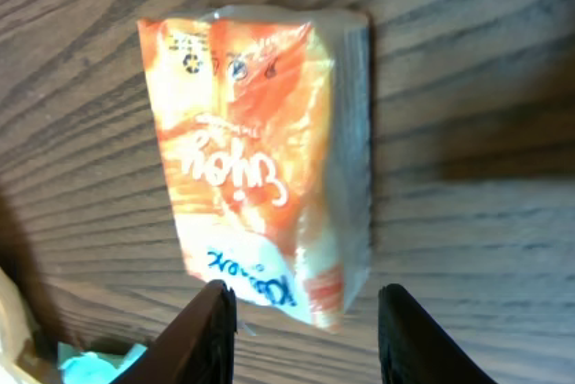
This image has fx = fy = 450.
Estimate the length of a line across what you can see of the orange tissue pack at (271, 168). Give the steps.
Real size ≈ 5.4 cm
Edges: (164, 170), (369, 167)
Size in the image = √((369 - 164)² + (170 - 167)²) = 205 px
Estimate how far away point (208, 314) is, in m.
0.076
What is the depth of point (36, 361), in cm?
24.9
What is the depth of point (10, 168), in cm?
22.0
